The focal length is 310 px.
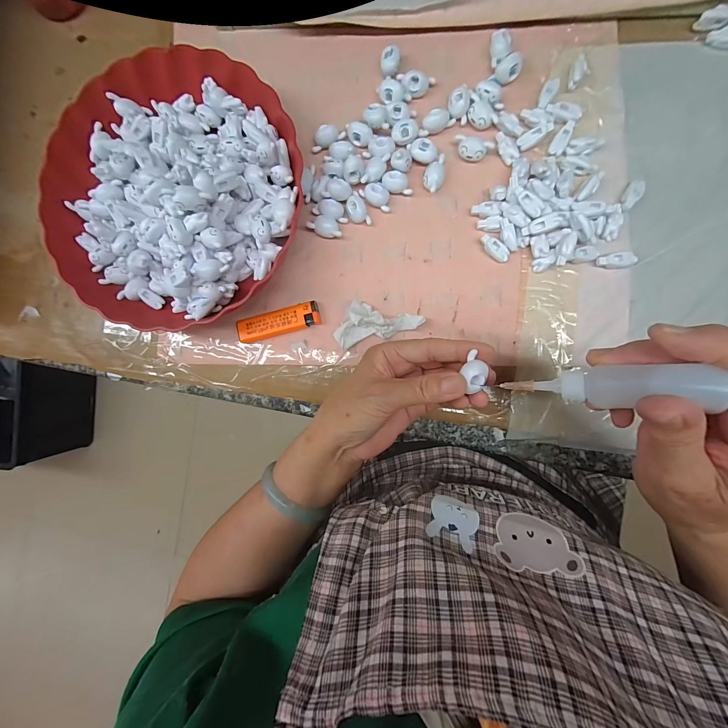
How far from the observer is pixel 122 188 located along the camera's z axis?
0.292m

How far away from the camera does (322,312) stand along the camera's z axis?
30.7 centimetres

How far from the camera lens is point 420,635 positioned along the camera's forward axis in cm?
15.1

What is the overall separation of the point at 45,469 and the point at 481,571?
1532 millimetres

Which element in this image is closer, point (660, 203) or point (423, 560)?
point (423, 560)

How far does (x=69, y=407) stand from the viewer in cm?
111.4

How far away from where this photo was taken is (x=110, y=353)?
336 millimetres

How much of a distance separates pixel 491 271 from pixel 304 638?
0.298 meters

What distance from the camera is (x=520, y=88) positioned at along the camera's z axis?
288 mm

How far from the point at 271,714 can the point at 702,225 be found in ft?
1.460

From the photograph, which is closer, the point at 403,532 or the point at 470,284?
the point at 403,532

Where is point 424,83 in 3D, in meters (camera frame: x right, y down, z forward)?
(0.055, -0.254, 0.286)

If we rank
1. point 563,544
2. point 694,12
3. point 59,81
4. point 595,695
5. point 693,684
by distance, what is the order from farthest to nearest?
point 59,81 → point 694,12 → point 563,544 → point 693,684 → point 595,695

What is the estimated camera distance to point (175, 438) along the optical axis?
62.05 inches

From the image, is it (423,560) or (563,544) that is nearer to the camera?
(423,560)

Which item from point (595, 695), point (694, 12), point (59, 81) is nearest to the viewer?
point (595, 695)

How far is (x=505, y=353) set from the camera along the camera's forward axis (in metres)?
0.283

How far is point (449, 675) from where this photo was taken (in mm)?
133

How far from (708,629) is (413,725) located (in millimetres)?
164

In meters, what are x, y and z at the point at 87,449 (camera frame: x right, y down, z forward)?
(-1.075, 0.334, 1.224)

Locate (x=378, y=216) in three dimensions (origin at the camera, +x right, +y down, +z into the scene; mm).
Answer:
(14, -140, 298)

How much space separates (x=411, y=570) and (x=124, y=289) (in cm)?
34.5

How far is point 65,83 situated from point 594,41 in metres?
0.544
